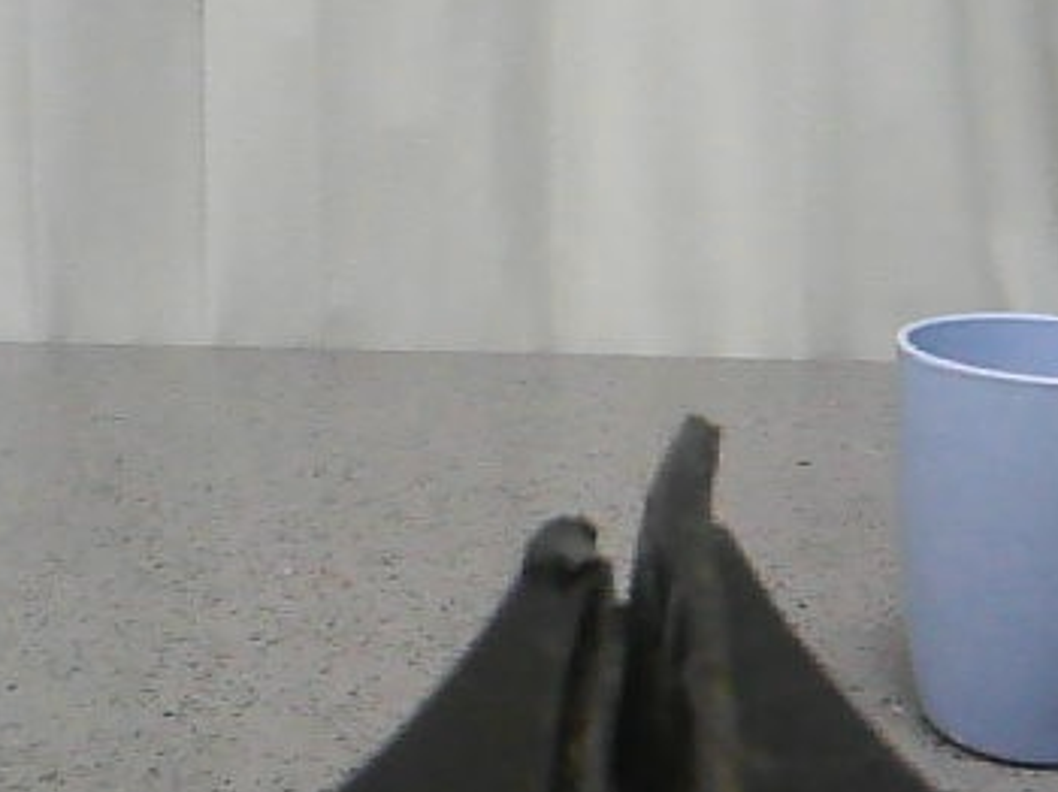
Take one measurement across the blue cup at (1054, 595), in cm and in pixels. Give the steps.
Real span: about 12.1 cm
Edges: (1054, 318), (1054, 763)
Span in the image = 763 - 318 = 445 px
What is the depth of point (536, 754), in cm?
7.8
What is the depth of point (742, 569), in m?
0.10
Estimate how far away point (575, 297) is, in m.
0.81
